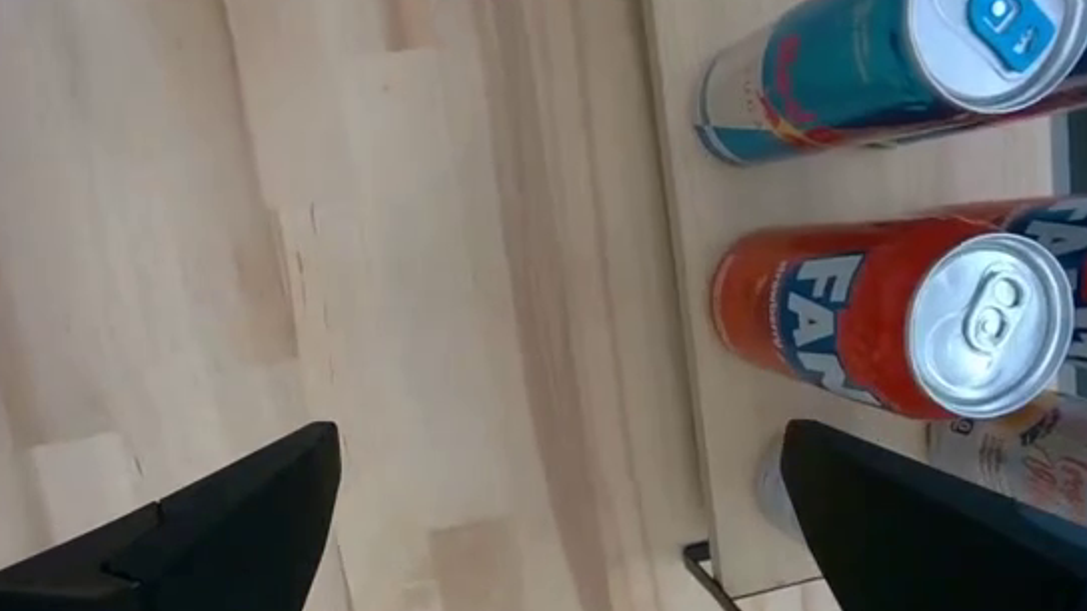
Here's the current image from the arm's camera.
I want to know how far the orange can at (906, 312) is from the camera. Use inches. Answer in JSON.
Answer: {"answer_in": 7.3}
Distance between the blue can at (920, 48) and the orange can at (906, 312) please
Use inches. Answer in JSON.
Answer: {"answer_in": 2.8}
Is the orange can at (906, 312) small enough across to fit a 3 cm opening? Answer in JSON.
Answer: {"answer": false}
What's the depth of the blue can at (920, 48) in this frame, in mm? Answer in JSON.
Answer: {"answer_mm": 162}
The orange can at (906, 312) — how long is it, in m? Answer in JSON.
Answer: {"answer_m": 0.126}
